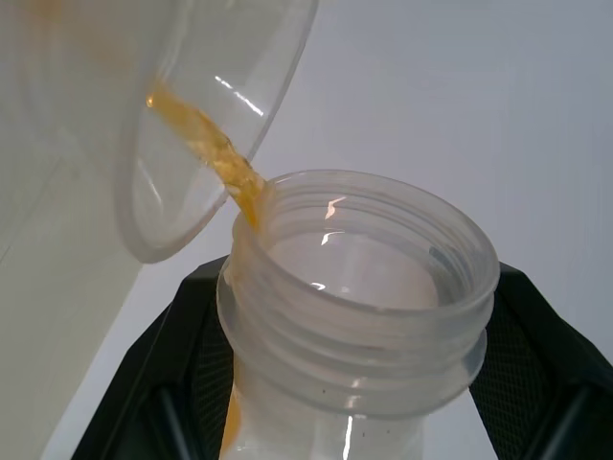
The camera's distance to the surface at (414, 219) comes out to 9 cm.
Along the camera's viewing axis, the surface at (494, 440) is 7 cm out.
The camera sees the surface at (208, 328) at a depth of 7 cm.
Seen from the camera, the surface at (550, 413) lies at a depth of 6 cm.
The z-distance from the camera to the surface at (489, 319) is 7 cm.
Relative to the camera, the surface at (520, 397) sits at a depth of 7 cm.
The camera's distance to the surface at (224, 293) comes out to 7 cm.
